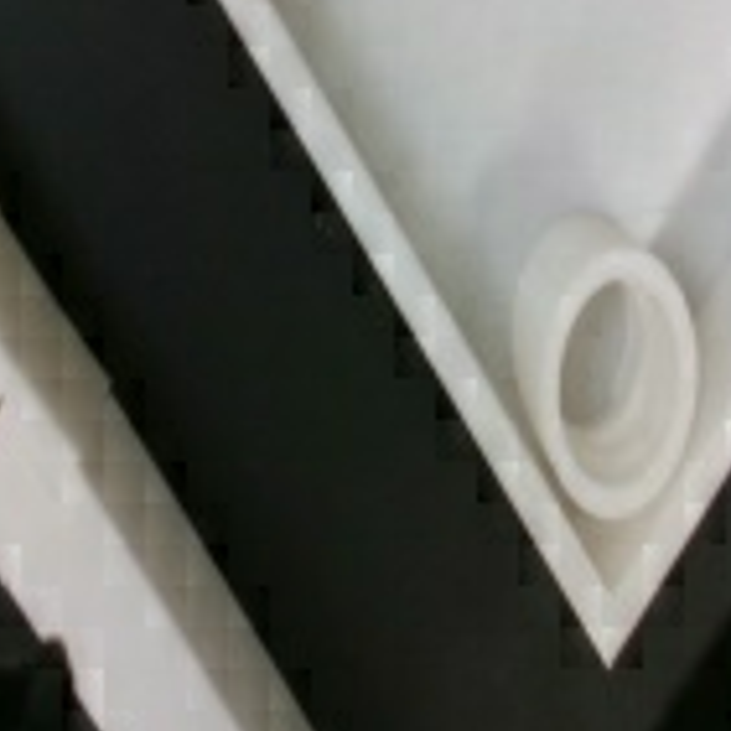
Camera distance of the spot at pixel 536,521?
It's roughly 172 millimetres from the lens.
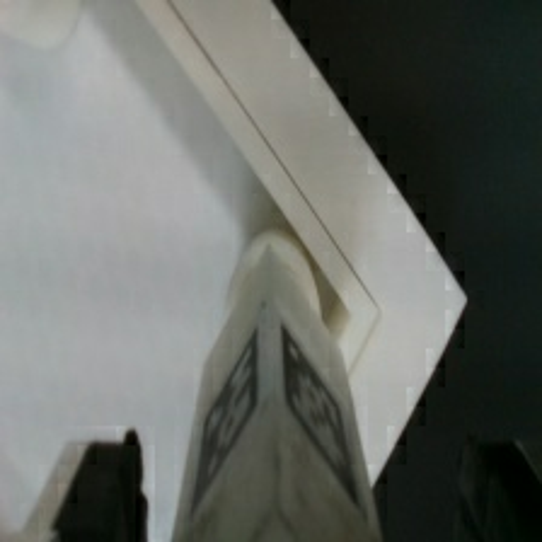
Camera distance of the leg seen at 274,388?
It's roughly 70 millimetres from the lens.
